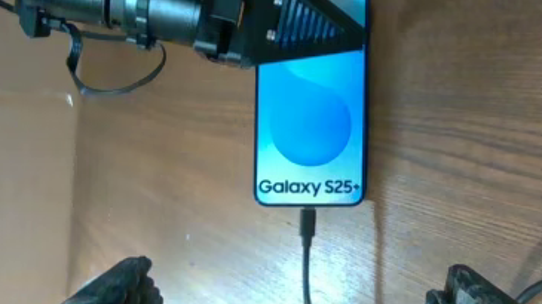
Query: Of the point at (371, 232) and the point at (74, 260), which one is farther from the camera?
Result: the point at (74, 260)
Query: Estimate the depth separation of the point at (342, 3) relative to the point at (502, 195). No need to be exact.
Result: 7 centimeters
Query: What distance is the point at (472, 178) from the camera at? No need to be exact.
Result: 27 centimeters
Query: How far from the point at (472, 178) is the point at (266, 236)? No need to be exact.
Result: 21 centimeters
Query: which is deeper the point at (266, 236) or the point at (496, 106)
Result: the point at (266, 236)
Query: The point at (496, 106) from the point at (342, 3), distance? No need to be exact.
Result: 13 centimeters
